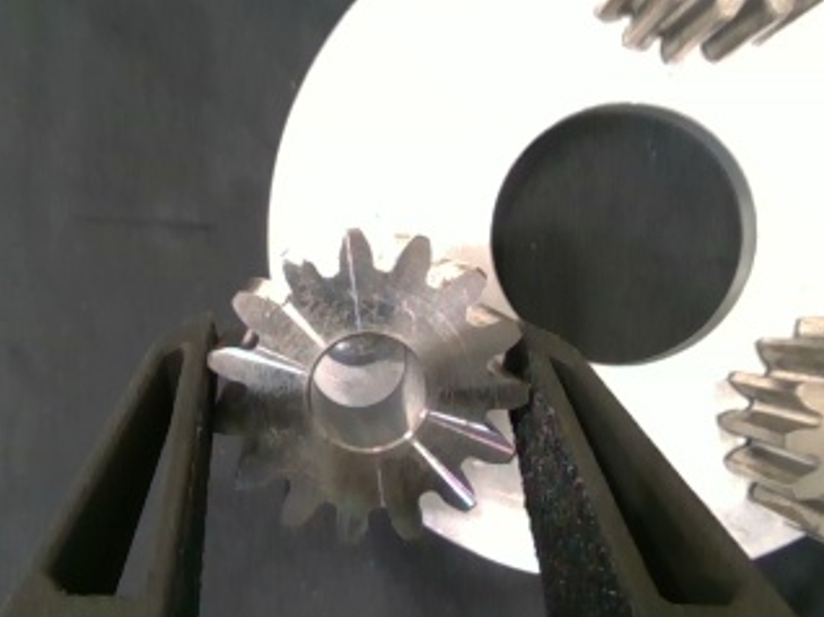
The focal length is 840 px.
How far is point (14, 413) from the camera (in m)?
0.183
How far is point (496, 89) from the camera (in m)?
0.162
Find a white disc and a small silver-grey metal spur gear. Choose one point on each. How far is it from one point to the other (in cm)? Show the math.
White disc: at (472, 53), depth: about 16.1 cm
Small silver-grey metal spur gear: at (369, 387), depth: about 10.9 cm
Difference across the image: about 6.8 cm
Depth difference = 16.1 - 10.9 = 5.2 cm
Straight-line distance = sqrt(difference across the image^2 + depth difference^2) = sqrt(6.8^2 + 5.2^2) = 8.6 cm
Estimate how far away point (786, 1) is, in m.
0.130
